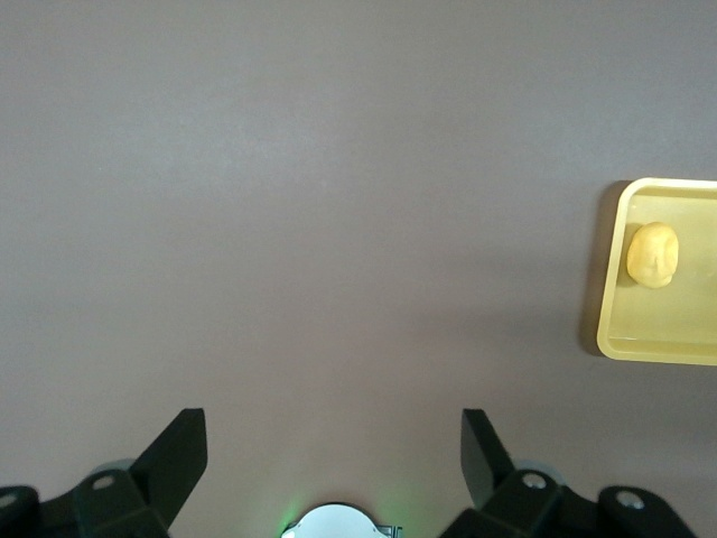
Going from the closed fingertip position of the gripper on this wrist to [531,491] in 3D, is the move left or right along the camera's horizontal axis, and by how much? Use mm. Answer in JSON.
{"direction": "right", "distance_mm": 50}

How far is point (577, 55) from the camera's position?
1.879 ft

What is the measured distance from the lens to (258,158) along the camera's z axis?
616 millimetres

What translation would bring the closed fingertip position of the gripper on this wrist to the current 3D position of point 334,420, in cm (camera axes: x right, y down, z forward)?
(-3.3, 16.8, 51.4)

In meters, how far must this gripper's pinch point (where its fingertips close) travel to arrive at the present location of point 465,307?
0.501

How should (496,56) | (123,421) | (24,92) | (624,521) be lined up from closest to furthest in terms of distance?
(624,521) → (496,56) → (24,92) → (123,421)

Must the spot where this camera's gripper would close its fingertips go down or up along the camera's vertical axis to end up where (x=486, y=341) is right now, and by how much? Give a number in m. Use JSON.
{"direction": "down", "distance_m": 0.038}

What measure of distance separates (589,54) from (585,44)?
1.4 cm

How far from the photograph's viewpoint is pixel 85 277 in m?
0.660

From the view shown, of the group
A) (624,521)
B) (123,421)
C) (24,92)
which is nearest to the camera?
(624,521)

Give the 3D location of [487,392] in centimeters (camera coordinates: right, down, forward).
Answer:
(19.1, 18.1, 65.8)

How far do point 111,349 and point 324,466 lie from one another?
0.384 metres

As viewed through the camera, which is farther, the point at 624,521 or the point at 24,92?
the point at 24,92

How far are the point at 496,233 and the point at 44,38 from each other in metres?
0.692

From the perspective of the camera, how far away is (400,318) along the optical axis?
0.645m

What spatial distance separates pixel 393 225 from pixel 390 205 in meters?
0.029

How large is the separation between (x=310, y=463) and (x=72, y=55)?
69.8 cm

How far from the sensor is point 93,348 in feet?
2.227

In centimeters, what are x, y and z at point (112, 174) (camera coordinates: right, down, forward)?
(-36.5, -14.6, 63.1)

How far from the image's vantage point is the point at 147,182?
2.067 ft

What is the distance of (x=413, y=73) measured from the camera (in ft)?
1.925

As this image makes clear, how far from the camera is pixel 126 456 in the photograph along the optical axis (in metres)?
0.709

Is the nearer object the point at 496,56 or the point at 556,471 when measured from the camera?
the point at 496,56

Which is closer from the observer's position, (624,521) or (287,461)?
(624,521)

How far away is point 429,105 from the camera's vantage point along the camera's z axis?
593 millimetres

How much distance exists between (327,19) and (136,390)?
624mm

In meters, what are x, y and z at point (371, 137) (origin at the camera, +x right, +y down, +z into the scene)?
(0.013, -0.190, 0.604)
